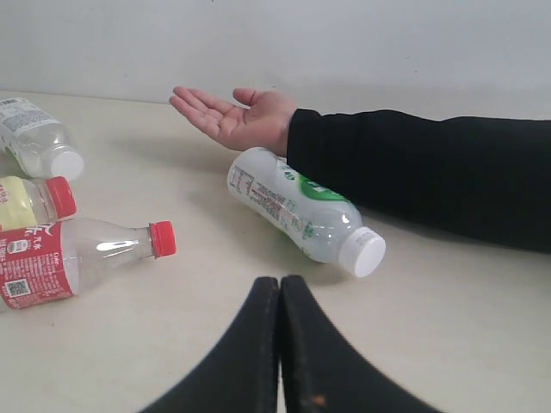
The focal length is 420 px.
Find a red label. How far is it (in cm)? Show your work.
Location: (33, 279)
Edges: (24, 228), (38, 303)
Size in pixels = √((38 − 24)² + (303 − 228)²) = 76 px
Real size ≈ 6.0 cm
Depth = focal length × real size / size in pixels = 420 × 6.0 / 76 = 33.2 cm
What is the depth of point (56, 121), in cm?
51.1
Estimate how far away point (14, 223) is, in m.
0.380
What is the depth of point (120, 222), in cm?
45.0
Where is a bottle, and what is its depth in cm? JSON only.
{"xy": [322, 221], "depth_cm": 35.5}
